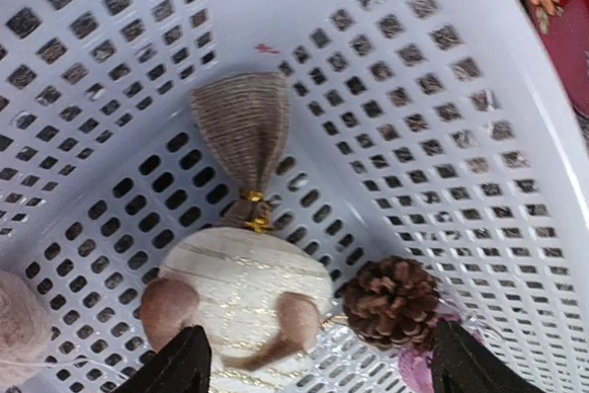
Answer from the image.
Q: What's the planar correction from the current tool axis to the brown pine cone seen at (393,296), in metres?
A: Right by 0.031 metres, then down by 0.022 metres
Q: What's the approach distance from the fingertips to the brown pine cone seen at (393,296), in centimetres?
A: 4.0 centimetres
